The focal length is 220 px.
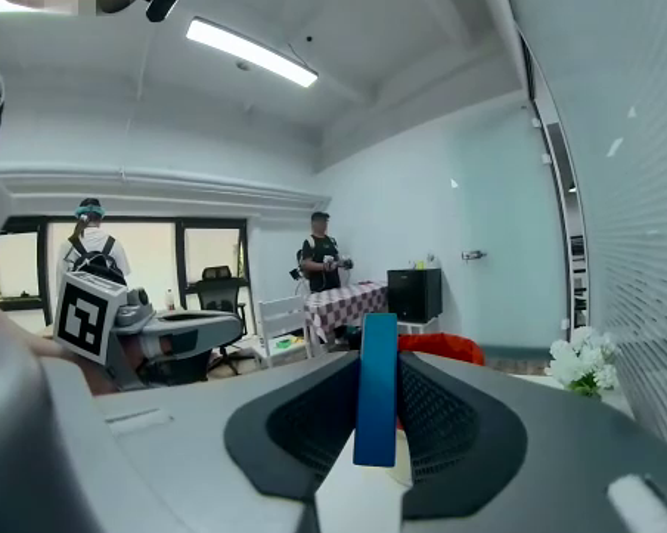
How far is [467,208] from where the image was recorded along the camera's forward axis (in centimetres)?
179.2

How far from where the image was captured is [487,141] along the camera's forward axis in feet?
5.017

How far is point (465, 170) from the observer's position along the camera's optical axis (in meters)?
1.741

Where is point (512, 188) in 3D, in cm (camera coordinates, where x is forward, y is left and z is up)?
(143.2, -152.3, 66.2)

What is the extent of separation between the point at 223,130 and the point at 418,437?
3.540 metres

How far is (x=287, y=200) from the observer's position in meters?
3.126

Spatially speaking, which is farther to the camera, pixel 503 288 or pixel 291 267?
pixel 291 267

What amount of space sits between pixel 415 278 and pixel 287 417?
1.996 meters

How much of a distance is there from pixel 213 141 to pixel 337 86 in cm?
174.7

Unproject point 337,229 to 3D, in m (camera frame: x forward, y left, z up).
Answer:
(3.256, -0.046, 0.542)

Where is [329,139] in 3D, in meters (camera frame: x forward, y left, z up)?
(3.305, 0.126, 2.055)

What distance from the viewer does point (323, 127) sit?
3.420 m

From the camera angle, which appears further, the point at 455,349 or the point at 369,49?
the point at 369,49

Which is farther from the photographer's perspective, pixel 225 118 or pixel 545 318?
pixel 225 118

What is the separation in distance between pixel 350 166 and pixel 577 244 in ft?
9.286

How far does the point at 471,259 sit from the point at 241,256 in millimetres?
3014

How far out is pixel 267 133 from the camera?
3.032 m

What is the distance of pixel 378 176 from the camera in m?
2.584

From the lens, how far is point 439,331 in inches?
85.98

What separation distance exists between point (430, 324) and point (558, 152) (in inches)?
82.82

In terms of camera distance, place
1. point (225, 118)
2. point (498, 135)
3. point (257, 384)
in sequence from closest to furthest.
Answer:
point (257, 384)
point (498, 135)
point (225, 118)

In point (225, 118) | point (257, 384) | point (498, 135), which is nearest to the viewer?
point (257, 384)

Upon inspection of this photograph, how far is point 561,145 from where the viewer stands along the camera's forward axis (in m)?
1.027
